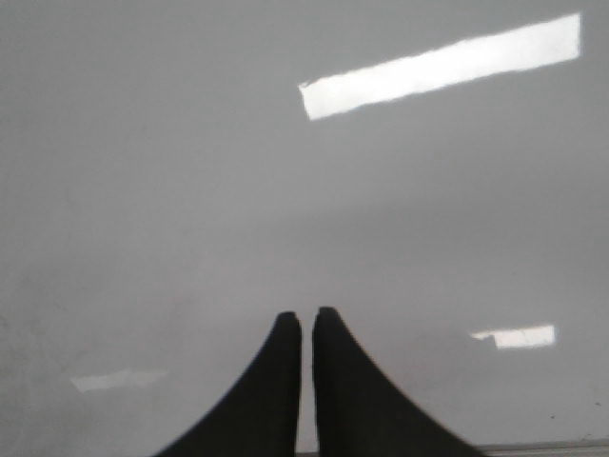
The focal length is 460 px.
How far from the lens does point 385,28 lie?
0.290 metres

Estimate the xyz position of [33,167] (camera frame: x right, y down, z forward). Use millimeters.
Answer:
(-196, -37, 336)

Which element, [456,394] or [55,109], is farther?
[55,109]

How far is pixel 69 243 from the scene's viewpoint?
1.051 ft

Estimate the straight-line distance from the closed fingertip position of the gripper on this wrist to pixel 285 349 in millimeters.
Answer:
25

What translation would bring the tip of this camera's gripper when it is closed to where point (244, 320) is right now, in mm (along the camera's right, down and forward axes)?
(-41, 31, 172)

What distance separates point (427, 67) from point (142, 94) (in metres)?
0.191

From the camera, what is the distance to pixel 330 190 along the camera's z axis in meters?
0.286

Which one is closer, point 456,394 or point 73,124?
point 456,394

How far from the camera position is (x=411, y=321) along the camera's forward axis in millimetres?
270

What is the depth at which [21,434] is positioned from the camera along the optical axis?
1.020 feet

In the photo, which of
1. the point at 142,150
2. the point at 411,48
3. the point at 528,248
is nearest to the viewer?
the point at 528,248

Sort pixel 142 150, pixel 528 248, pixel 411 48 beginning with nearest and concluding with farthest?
pixel 528 248, pixel 411 48, pixel 142 150

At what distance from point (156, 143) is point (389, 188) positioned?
0.522 ft

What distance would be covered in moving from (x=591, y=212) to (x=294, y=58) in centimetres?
19.6

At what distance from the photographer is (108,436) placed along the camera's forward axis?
30.2cm

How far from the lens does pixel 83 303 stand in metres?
0.313

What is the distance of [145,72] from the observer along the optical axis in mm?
324

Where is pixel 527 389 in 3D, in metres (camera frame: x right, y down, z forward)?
(0.118, 0.093, 0.254)

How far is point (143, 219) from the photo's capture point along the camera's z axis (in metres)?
0.311

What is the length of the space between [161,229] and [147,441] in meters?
0.133

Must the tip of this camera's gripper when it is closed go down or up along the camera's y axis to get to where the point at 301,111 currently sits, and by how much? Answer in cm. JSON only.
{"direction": "up", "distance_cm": 9.9}

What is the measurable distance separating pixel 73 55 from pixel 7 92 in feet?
0.199

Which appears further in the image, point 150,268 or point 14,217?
point 14,217

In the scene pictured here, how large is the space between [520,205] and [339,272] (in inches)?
4.31

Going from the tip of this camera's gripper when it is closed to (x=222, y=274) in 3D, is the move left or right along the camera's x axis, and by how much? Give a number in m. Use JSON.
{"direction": "left", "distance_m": 0.055}

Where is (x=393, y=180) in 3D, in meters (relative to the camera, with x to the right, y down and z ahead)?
(0.051, -0.023, 0.279)
